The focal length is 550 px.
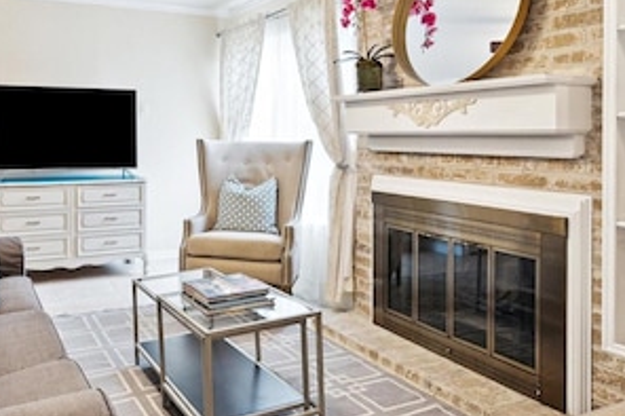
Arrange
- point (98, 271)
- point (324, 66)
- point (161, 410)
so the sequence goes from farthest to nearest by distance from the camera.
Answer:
point (98, 271), point (324, 66), point (161, 410)

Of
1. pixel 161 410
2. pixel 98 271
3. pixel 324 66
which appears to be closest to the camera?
pixel 161 410

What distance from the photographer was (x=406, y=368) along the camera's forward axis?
3.01 m

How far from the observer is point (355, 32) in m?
3.68

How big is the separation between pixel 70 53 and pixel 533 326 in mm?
3911

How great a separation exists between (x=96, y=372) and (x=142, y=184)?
6.99ft

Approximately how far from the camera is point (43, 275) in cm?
440

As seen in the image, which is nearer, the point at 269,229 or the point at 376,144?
the point at 376,144

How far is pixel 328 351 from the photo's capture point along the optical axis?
3288 mm

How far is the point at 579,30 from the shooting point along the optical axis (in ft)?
8.40

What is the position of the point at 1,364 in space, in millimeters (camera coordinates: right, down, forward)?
(-1070, 544, 1801)

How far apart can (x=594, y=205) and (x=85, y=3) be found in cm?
404

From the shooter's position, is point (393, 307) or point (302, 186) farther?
point (302, 186)

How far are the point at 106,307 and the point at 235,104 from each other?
86.0 inches

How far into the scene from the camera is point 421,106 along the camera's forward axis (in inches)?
120

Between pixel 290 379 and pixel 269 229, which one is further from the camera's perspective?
pixel 269 229

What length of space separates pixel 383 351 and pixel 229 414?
3.79ft

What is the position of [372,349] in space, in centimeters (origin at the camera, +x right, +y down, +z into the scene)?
(26, 71, 320)

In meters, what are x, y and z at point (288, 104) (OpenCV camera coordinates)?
(-0.23, -0.86, 4.55)

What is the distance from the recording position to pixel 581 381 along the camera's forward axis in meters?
2.69

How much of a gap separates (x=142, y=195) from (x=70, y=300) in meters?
1.13

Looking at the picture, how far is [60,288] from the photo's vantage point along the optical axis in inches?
162

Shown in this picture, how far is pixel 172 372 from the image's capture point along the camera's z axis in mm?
2561
